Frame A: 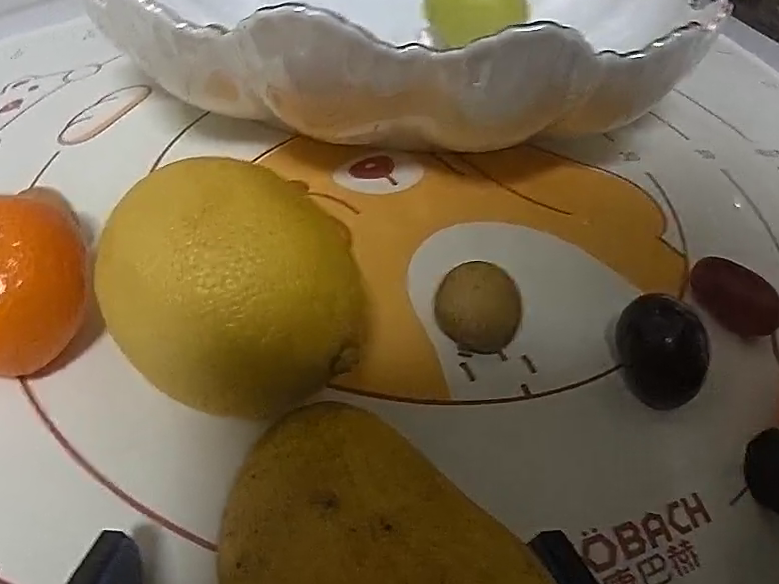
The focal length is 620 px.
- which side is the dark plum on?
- Right.
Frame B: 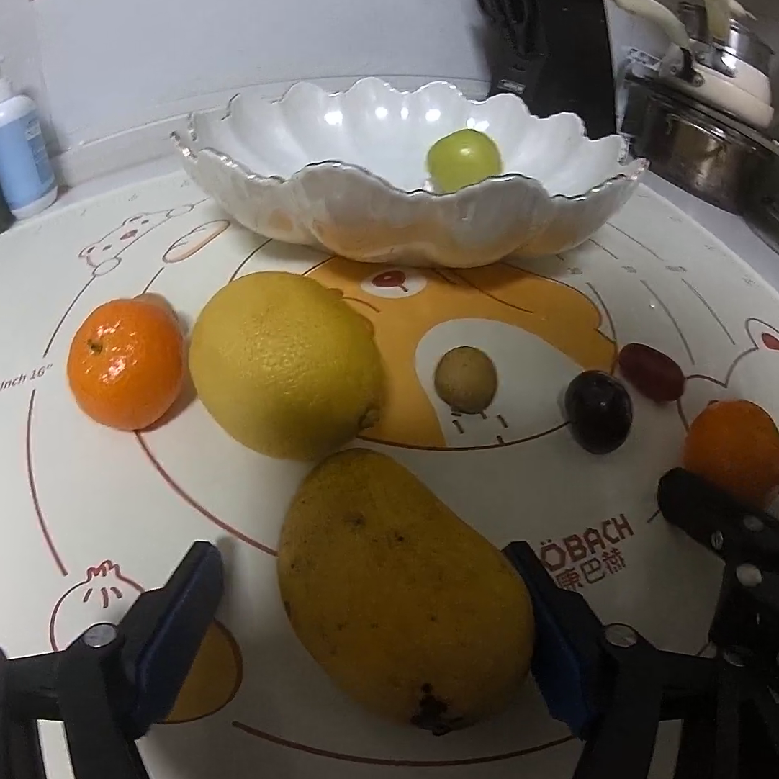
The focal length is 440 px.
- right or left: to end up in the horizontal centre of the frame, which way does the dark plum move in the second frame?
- Left.
